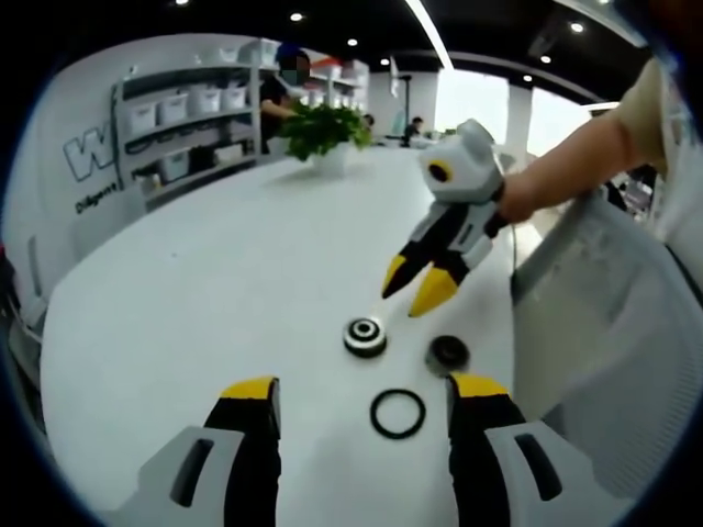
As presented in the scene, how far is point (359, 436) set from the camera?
150 mm

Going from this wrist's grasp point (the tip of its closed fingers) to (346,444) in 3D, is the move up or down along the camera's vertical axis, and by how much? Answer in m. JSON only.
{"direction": "down", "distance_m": 0.077}

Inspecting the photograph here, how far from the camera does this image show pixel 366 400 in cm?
17.7

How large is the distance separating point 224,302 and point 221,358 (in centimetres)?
9.2

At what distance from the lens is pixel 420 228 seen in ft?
0.821

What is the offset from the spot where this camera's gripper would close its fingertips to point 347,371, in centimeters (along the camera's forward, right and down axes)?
(8.6, -1.5, 3.6)

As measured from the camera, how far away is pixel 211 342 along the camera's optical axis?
0.218m

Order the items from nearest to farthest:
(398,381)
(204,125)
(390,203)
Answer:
1. (398,381)
2. (390,203)
3. (204,125)

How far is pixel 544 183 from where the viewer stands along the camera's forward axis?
0.203 m

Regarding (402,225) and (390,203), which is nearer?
(402,225)

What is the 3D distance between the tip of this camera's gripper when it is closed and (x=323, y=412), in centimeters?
8.6

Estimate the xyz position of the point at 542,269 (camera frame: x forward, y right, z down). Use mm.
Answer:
(269, 270, 0)

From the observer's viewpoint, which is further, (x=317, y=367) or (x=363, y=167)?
(x=363, y=167)

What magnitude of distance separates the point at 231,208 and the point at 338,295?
49.4 cm

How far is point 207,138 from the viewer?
1.814 m

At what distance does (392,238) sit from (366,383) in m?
0.272

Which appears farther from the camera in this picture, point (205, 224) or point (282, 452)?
point (205, 224)

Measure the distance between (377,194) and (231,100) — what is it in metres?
2.070

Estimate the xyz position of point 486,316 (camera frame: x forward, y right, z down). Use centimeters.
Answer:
(25.2, 15.4, 5.8)

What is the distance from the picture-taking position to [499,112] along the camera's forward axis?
3.390 meters

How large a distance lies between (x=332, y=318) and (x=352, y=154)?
1.290 m

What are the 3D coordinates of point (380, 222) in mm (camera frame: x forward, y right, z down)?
(464, 42, -96)

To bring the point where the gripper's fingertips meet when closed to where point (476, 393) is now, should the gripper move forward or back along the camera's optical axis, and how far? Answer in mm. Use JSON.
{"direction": "back", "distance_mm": 35}

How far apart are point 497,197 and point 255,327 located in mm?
298

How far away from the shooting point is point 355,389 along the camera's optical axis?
0.186 metres

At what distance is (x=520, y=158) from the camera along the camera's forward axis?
3.688 metres

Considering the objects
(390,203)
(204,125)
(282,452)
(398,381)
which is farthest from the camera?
(204,125)
